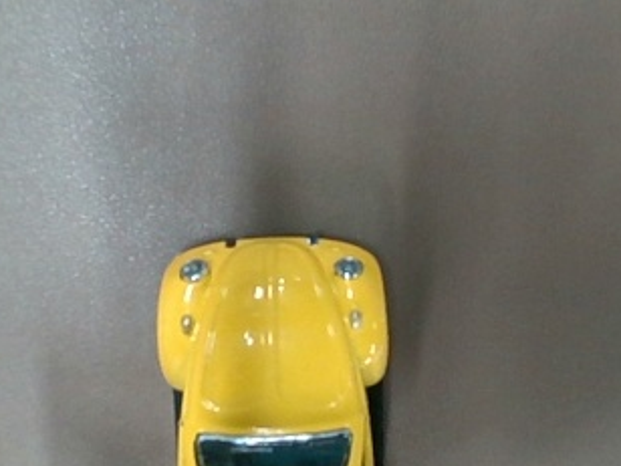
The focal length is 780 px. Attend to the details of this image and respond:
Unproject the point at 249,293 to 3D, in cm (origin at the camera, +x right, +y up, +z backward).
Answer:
(-1.2, -1.1, -14.9)

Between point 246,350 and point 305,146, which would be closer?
point 246,350

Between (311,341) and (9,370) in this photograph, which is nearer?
(311,341)

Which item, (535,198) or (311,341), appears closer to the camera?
(311,341)

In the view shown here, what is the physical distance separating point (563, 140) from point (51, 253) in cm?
11.4

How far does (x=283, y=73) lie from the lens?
0.17m

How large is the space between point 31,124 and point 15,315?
4.2 centimetres

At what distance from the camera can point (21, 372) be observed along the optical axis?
17.2 centimetres

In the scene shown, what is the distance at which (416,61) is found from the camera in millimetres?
166

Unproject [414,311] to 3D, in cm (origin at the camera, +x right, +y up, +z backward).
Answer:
(2.3, -1.8, -17.5)

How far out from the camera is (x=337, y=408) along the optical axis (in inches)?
5.81

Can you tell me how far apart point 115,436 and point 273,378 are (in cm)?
5.1

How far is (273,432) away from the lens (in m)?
0.14

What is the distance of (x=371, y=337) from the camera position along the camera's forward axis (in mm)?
156

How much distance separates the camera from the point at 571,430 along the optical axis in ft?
0.59

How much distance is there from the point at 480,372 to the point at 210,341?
6.6 cm

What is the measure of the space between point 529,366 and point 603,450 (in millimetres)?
28

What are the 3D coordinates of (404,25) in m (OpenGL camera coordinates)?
(0.020, 0.044, -0.165)

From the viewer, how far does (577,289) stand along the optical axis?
0.578 ft

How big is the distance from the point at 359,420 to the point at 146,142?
0.07m

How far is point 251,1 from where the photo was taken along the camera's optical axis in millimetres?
163
